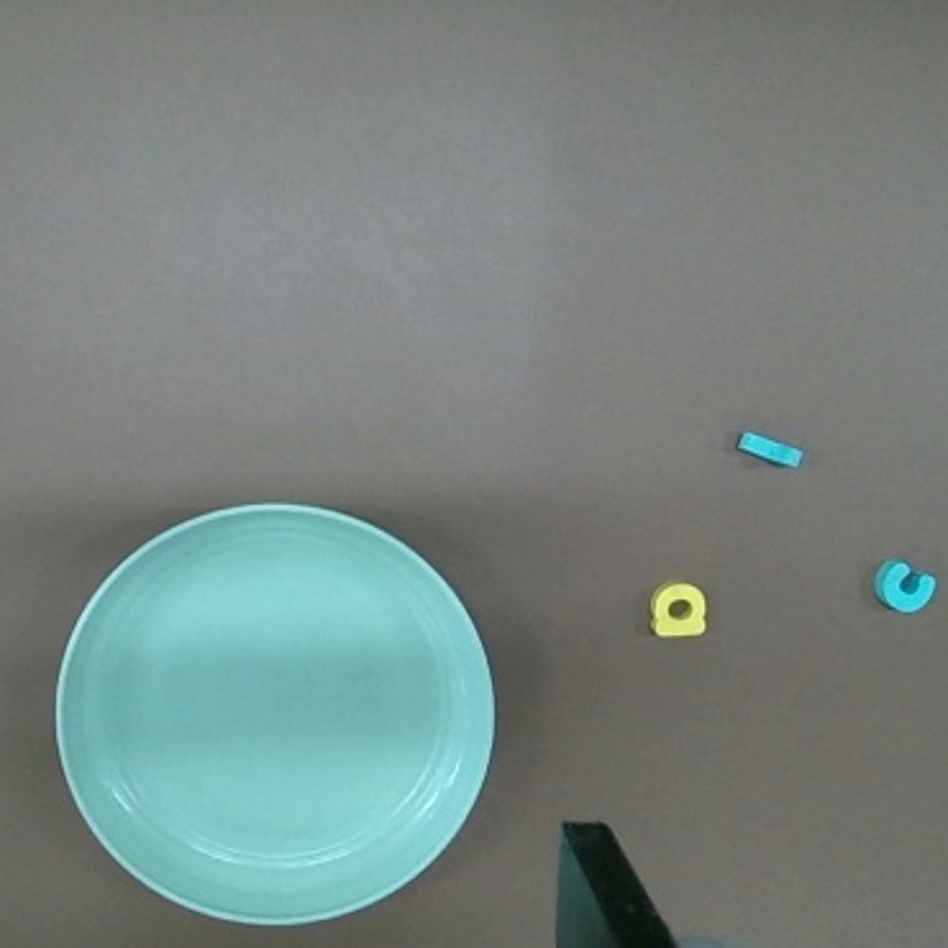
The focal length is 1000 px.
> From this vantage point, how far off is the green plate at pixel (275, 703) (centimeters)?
47 cm.
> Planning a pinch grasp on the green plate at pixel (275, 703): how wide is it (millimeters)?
196 mm.
